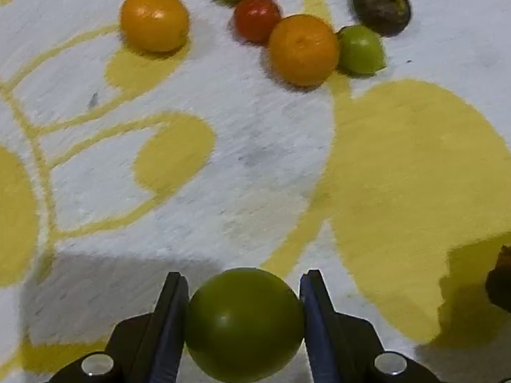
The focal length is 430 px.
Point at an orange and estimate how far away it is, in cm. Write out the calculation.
Location: (303, 48)
Edges: (277, 24), (328, 74)
Apparent span = √((328 − 277)² + (74 − 24)²) = 71 px
True span ≈ 3.8 cm
Distance from the camera = focal length × true span ÷ apparent span = 430 × 3.8 ÷ 71 = 23.0 cm
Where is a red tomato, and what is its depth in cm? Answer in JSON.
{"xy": [257, 17], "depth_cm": 22.5}
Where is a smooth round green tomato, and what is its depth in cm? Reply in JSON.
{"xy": [246, 322], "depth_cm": 9.9}
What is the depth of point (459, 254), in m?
0.21
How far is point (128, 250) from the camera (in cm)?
19.3
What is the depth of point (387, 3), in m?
0.24
